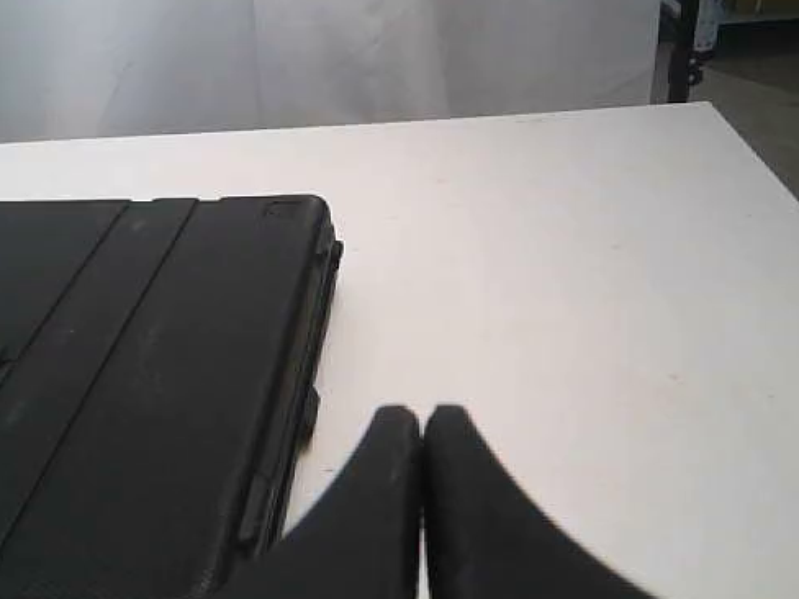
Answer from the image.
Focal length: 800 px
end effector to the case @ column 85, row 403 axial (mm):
178
